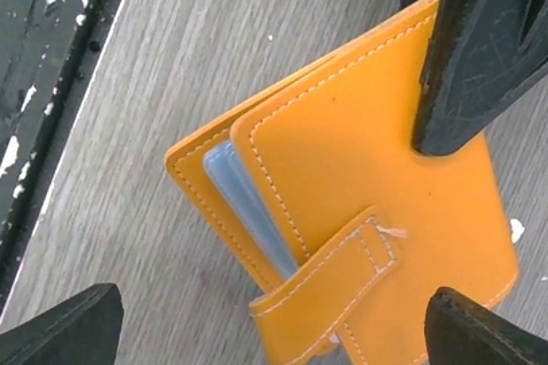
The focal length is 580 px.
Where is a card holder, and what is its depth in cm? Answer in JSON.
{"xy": [360, 222], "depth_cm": 15.9}
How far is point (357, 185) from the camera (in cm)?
15.8
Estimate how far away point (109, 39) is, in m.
0.22
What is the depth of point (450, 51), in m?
0.15
